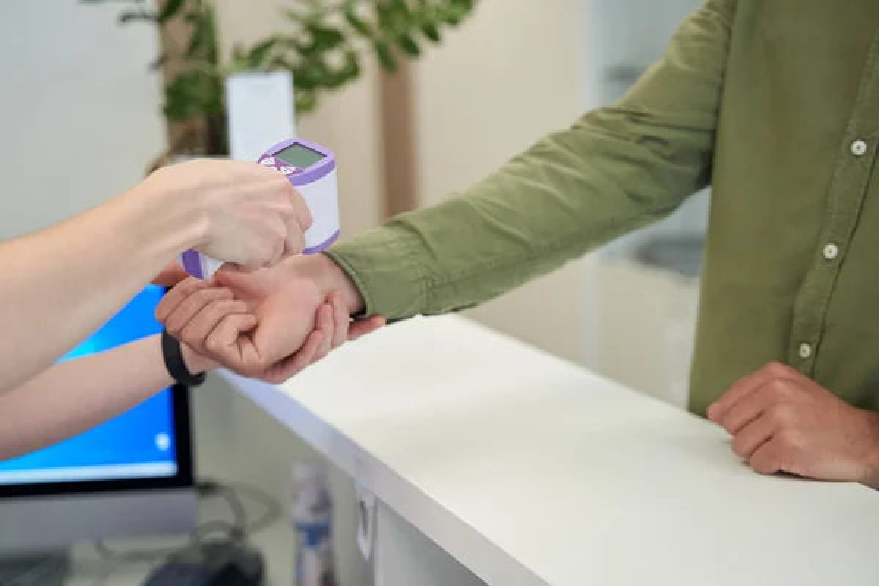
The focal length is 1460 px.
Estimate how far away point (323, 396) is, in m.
1.291
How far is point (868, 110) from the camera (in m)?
1.191
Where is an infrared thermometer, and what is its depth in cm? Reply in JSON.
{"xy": [308, 185], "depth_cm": 112.2}
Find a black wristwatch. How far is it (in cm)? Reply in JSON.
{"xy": [177, 362], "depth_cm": 127.6}
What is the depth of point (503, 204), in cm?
127.4
